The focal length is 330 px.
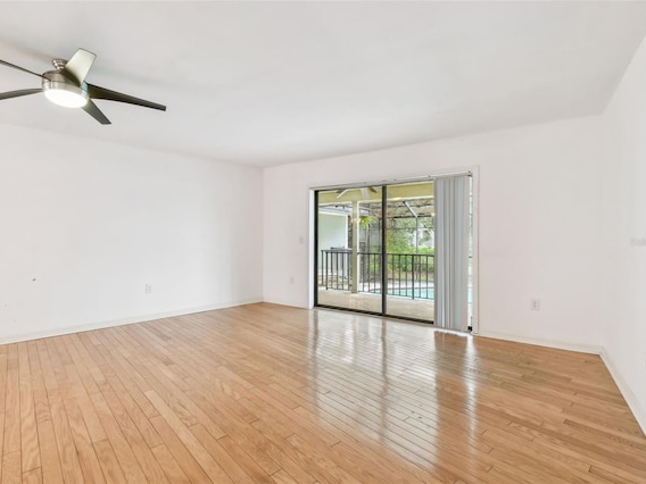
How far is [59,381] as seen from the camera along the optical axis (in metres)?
2.61

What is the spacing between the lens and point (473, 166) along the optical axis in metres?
4.06

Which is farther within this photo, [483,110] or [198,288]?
[198,288]

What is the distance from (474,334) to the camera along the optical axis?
4.05 meters

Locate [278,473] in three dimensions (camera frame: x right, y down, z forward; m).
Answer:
(-0.23, 1.17, 1.64)

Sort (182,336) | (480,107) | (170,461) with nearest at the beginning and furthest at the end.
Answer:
(170,461)
(480,107)
(182,336)

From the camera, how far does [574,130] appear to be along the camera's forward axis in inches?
139

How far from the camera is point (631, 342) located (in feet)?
8.11

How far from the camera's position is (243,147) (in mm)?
4527

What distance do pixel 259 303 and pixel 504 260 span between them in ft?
12.9

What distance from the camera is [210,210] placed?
5.34 m

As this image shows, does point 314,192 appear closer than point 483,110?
No

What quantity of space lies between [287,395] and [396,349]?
152 cm

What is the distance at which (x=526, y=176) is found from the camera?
12.4ft

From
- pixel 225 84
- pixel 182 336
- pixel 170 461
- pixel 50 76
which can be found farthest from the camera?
pixel 182 336

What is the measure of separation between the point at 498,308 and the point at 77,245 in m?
5.22

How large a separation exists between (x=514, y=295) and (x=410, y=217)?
207cm

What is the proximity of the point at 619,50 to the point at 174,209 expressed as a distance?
504 cm

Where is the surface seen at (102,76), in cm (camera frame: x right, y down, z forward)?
(-169, -127, 242)

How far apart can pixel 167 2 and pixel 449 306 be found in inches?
161

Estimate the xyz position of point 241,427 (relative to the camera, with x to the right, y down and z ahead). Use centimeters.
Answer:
(-51, 117, 203)

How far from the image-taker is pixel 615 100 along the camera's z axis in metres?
2.93

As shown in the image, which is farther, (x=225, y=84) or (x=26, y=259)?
(x=26, y=259)
